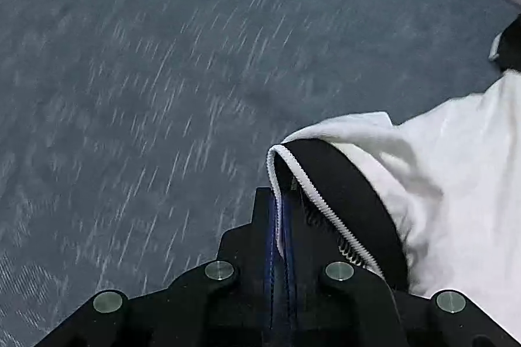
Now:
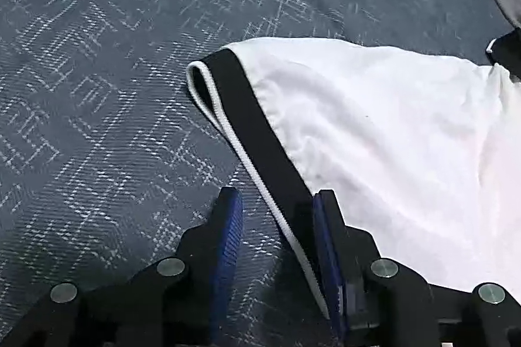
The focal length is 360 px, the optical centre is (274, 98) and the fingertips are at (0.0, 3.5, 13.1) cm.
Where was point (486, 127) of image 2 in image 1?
[495, 166]
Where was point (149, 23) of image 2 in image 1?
[67, 198]
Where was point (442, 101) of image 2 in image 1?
[433, 169]
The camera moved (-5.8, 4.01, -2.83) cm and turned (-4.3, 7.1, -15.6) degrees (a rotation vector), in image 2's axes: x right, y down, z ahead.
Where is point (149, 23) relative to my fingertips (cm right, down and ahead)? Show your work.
In image 1: (67, 198)
Lens distortion: too large to triangulate
Estimated depth ≈ 16.0 cm
Right of the camera ≈ -5.9 cm
Down from the camera ≈ -3.5 cm
Offset = (right, down, depth) − fingertips = (-5.9, -3.5, 16.0) − (0.0, 3.5, 13.1) = (-5.9, -7.0, 2.9) cm
Is that point where the fingertips would close? no
